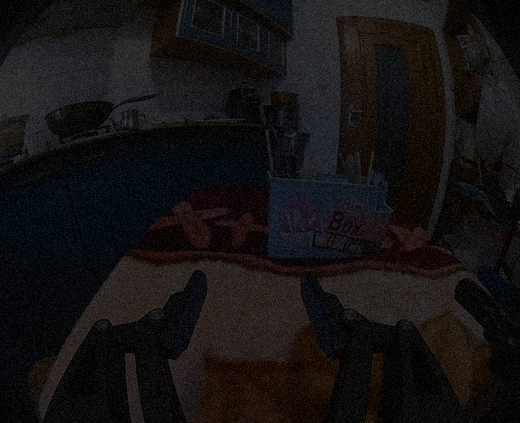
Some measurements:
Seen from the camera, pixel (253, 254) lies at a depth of 10.9 inches.
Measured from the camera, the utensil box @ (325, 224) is 9.8 inches away.
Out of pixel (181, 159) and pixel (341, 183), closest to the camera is pixel (341, 183).
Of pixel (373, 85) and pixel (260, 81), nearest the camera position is pixel (373, 85).
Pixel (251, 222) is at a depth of 14.3 inches.
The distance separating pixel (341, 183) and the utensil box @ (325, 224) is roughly 2.3 inches.
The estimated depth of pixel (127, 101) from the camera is 23.2 inches.
